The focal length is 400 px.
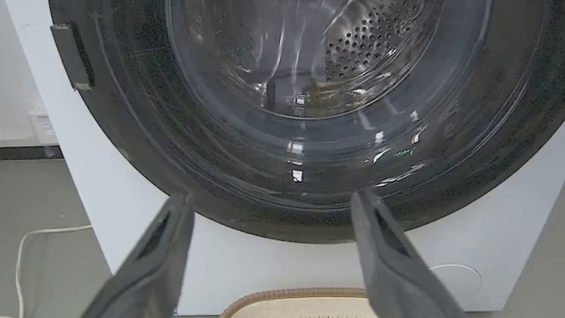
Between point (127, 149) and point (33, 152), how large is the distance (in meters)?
0.916

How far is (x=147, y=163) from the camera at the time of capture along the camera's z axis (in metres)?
0.436

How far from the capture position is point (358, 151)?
466mm

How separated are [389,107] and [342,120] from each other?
5.7cm

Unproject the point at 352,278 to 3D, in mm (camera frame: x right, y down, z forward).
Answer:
(101, 176, 571)

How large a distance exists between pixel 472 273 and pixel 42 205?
0.967 metres

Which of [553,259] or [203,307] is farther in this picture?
[553,259]

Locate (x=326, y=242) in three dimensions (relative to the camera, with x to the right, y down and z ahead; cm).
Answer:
(5.3, 10.3, 48.1)

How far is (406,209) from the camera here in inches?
17.41

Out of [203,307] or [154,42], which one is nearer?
[154,42]

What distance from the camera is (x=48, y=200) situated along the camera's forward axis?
0.988 metres

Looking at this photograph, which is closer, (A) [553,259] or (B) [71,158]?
(B) [71,158]

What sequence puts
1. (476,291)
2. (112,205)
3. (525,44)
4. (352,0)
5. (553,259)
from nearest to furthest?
(525,44) < (352,0) < (112,205) < (476,291) < (553,259)

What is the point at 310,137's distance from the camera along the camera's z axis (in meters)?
0.485

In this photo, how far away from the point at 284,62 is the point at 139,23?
160 mm

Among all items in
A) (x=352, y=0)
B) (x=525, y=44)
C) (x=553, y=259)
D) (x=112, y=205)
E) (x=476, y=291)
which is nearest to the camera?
(x=525, y=44)

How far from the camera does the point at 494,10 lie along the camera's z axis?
1.251ft

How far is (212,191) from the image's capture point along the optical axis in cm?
45.1

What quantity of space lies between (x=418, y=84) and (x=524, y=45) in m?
0.117

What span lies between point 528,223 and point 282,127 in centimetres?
35.2

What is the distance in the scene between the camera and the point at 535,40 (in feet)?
1.164

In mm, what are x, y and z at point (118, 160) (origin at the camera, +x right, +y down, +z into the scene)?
(-196, 2, 473)

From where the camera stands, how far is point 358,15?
1.421 ft
